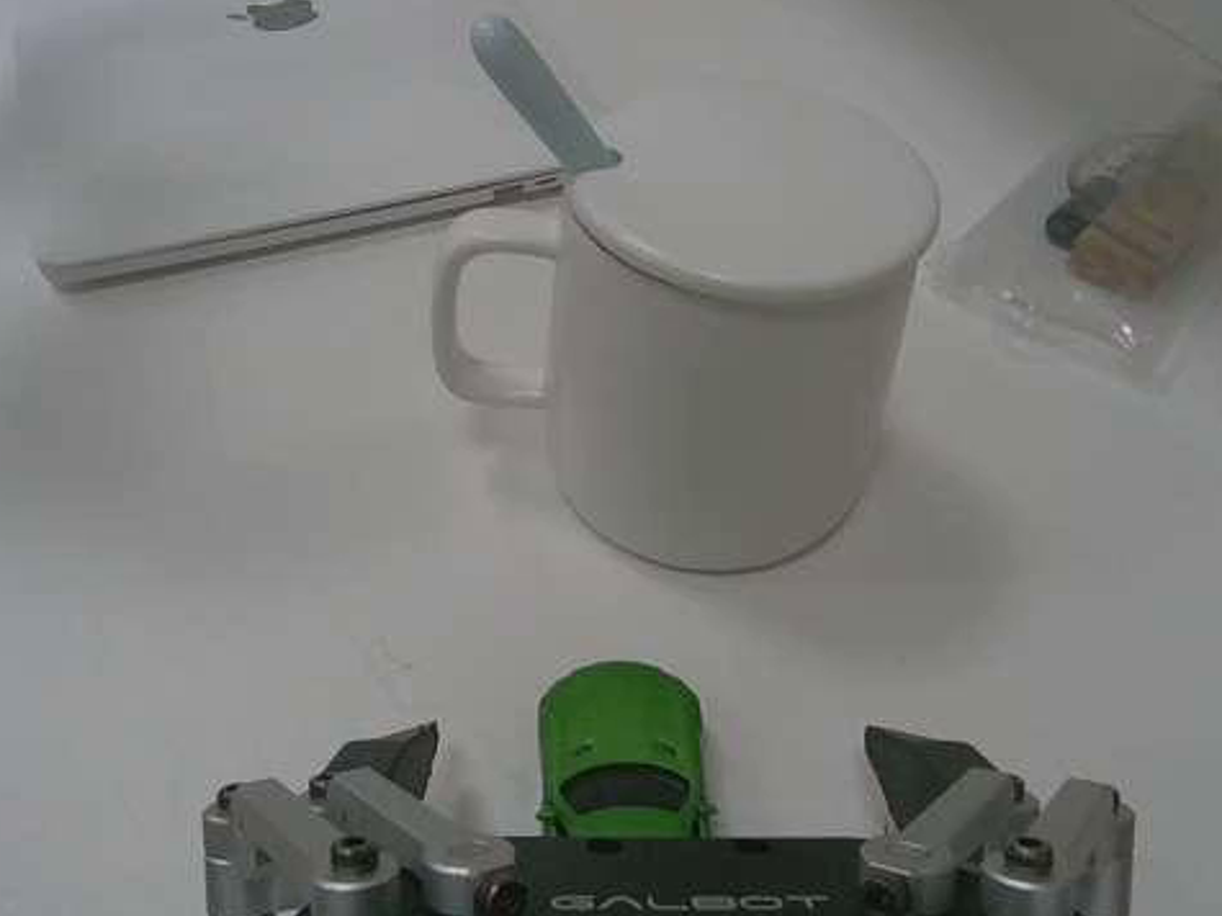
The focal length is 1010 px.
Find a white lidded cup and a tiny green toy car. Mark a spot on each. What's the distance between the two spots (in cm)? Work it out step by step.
White lidded cup: at (734, 358), depth ≈ 21.7 cm
Tiny green toy car: at (618, 757), depth ≈ 21.6 cm
Offset in the image plane ≈ 8.9 cm
Depth offset = 21.7 - 21.6 = 0.1 cm
Total distance = sqrt(offset in the image plane^2 + depth offset^2) = sqrt(8.9^2 + 0.1^2) = 8.9 cm
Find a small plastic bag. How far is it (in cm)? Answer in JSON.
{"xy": [1120, 214], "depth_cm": 36.3}
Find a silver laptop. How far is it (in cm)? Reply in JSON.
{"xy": [286, 88], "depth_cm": 40.5}
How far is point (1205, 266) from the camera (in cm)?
35.8
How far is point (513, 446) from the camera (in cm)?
29.9
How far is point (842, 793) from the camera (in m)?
0.233
